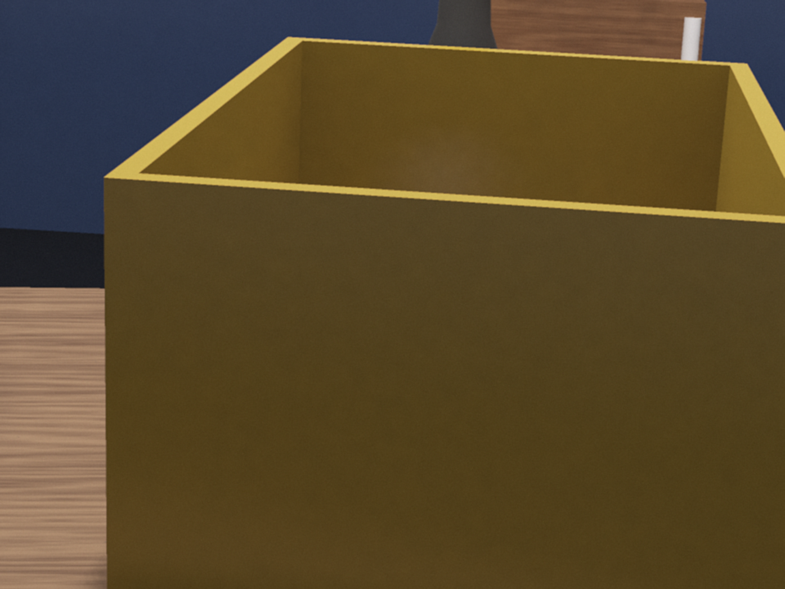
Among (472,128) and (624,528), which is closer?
(624,528)

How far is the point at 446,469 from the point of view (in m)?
0.632

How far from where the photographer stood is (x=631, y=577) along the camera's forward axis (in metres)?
0.635

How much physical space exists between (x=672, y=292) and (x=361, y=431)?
0.411 feet

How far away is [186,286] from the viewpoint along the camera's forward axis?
0.624m

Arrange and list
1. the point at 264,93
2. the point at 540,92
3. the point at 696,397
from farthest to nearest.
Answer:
the point at 540,92 > the point at 264,93 > the point at 696,397

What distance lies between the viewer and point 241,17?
14.277 feet

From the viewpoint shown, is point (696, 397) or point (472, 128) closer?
point (696, 397)

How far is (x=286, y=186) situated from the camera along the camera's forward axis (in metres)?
0.615

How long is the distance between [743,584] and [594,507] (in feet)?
0.205

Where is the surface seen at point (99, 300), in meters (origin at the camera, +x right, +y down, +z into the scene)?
(-0.180, 0.004, 1.049)

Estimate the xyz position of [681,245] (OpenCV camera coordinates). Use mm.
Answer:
(101, -17, 598)

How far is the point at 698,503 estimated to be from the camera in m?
0.624

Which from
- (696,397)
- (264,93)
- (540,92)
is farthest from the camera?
(540,92)

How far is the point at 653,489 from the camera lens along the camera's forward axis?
2.050ft

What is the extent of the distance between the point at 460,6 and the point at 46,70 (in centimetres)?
359.2

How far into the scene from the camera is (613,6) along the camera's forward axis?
286.2 centimetres

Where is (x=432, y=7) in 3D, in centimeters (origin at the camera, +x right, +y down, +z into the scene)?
(10.0, -72.4, 430.5)

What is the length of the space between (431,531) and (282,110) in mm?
345

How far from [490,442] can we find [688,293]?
3.59 inches

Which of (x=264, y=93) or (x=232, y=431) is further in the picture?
(x=264, y=93)

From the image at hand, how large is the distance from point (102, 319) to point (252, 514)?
39.2cm

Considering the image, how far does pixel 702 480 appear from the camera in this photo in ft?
2.039
